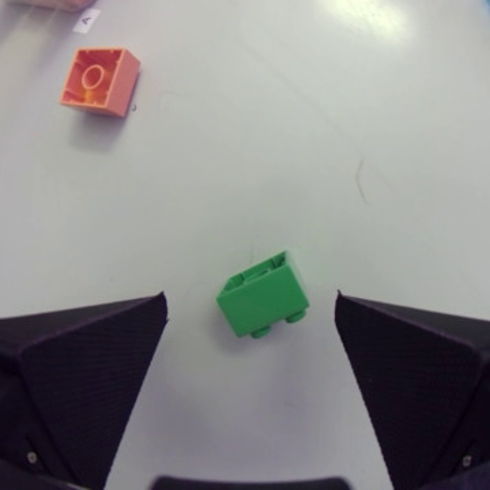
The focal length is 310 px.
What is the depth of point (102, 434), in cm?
5.9
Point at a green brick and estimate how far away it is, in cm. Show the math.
Pixel: (263, 296)
Endpoints: (224, 316), (298, 282)
Size in the image = √((298 − 224)² + (316 − 282)²) = 81 px
Real size ≈ 3.2 cm
Distance from the camera = focal length × real size ÷ size in the image = 310 × 3.2 ÷ 81 = 12.2 cm
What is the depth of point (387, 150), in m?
0.136
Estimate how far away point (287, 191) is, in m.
0.142
